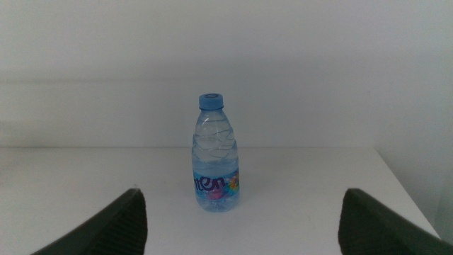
the bottle depth from viewpoint: 423 mm.
the bottle side relative to gripper (left/right): Left.
